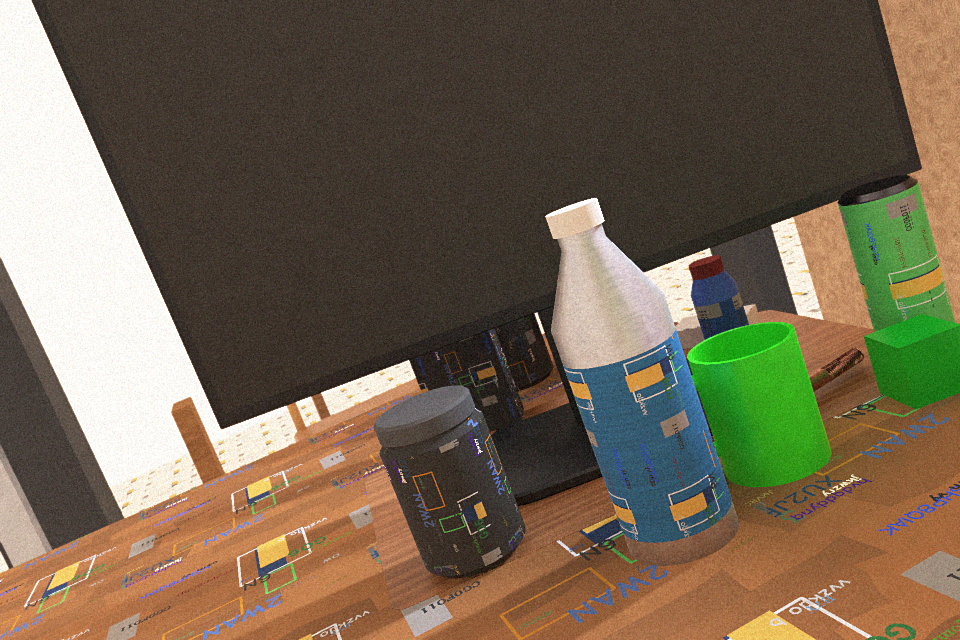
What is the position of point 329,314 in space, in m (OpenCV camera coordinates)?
(-0.119, -0.004, 0.670)

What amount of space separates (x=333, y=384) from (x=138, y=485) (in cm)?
437.4

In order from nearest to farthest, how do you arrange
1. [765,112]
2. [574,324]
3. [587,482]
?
1. [574,324]
2. [587,482]
3. [765,112]

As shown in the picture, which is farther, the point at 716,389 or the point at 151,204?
the point at 151,204

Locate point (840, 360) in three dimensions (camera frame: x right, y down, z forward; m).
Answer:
(0.272, 0.031, 0.638)

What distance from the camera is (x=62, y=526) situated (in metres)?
2.245

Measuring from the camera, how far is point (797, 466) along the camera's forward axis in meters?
0.515

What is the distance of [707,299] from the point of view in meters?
0.767

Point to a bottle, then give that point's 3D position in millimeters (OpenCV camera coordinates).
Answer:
(636, 397), at (84, 42, 454)

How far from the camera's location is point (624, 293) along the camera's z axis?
45.1 cm

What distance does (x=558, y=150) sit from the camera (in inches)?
26.00

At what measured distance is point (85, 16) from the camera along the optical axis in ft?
2.043

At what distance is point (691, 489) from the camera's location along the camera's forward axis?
46.5 cm

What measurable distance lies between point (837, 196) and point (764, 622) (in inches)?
15.84

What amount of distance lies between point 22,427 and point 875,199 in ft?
7.266

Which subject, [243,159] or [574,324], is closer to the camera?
[574,324]

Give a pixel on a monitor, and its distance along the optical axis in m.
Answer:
(449, 163), 0.657 m

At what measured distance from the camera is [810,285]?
12.081 ft

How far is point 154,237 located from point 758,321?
563 mm
